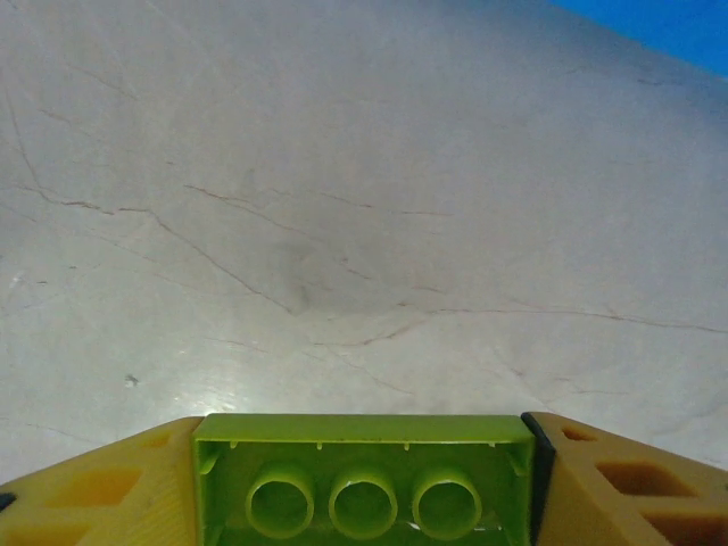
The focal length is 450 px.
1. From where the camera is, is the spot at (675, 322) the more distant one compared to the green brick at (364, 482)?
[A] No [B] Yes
B
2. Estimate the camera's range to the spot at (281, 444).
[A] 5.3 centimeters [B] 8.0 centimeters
B
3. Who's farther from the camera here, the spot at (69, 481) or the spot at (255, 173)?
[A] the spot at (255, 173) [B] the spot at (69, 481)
A
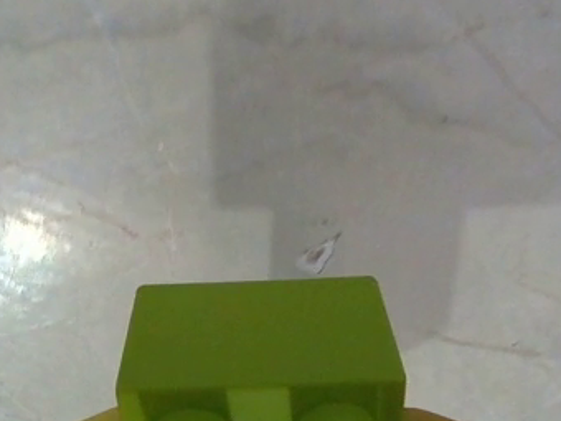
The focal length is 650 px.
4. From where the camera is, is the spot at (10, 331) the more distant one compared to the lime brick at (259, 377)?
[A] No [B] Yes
B
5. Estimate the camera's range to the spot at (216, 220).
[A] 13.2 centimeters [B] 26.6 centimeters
A
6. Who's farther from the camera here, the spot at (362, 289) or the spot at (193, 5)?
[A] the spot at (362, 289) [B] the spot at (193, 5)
B
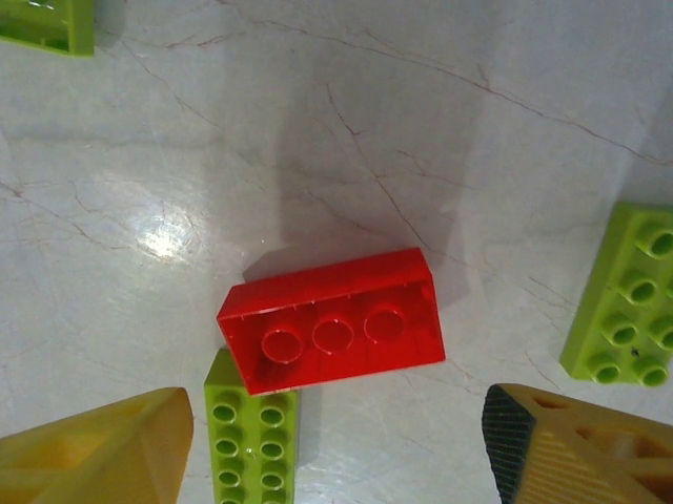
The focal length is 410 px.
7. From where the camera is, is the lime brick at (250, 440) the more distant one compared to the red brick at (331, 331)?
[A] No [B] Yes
B
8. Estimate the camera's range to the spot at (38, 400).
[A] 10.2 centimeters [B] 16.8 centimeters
B
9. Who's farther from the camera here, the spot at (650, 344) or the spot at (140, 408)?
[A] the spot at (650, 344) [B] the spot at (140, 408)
A
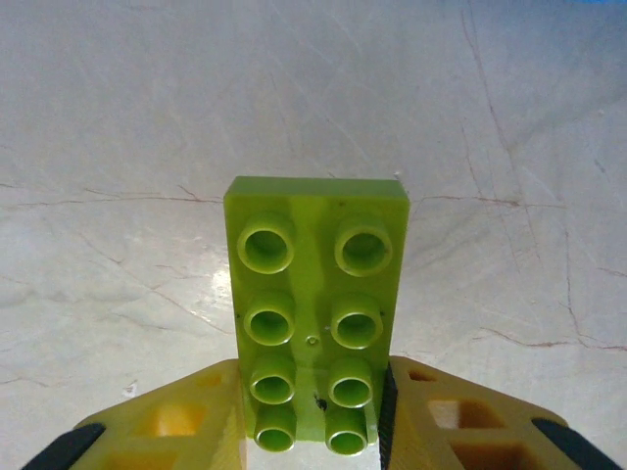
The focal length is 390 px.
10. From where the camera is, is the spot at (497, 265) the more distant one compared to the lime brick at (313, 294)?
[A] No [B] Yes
B
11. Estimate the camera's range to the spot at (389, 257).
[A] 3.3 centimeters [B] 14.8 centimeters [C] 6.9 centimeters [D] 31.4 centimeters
C
